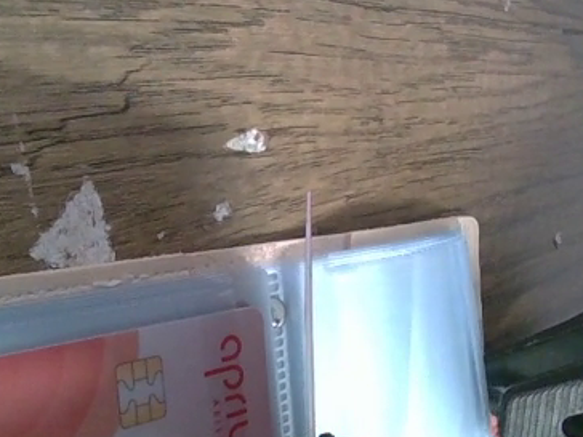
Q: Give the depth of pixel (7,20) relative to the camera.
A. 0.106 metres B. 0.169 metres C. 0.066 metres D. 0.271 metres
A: A.
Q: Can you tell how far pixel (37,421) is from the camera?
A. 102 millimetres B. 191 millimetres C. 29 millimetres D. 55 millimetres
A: A.
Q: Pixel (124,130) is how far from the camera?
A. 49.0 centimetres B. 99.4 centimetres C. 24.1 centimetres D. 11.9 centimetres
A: D.
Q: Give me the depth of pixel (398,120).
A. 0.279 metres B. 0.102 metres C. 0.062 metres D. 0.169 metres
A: D.
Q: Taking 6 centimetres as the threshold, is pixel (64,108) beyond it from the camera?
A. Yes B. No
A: A.
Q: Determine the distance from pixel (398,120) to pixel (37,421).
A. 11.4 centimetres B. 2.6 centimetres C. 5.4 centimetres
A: A.
